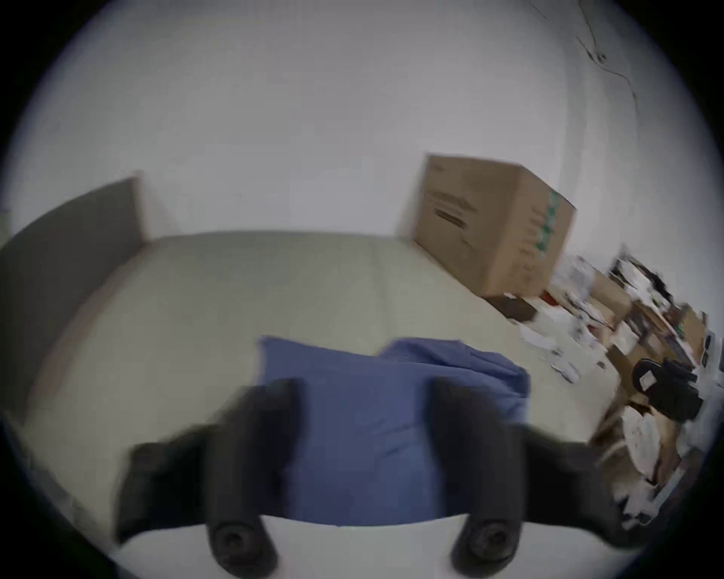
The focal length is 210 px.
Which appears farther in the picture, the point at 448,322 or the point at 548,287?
the point at 548,287

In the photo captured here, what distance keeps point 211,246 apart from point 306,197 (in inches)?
19.36

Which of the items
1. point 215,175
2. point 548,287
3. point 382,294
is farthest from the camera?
point 548,287

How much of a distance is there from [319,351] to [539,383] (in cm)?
54.5

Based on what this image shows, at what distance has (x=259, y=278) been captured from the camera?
589 mm

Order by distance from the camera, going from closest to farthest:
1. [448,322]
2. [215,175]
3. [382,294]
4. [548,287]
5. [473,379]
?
1. [473,379]
2. [448,322]
3. [382,294]
4. [215,175]
5. [548,287]

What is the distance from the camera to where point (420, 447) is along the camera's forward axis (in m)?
0.247

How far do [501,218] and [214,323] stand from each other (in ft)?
2.948

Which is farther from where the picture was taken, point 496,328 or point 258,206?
point 258,206

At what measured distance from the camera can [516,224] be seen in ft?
1.964

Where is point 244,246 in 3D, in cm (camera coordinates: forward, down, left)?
(76.8, -17.8, 47.3)

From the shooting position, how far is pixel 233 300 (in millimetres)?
483

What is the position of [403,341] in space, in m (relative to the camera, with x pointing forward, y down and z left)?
(0.449, 0.111, -0.089)

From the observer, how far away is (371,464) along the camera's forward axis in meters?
0.225

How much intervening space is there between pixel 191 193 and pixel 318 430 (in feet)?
3.714

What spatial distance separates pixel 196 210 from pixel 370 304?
3.207 ft

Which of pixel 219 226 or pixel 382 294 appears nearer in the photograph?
pixel 382 294

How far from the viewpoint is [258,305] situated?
48.7 cm

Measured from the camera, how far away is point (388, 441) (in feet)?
0.823

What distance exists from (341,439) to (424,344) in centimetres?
26.3

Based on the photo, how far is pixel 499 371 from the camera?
37.6 centimetres

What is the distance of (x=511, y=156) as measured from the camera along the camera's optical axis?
1035mm

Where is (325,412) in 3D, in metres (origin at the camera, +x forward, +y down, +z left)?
(0.276, 0.178, 0.053)
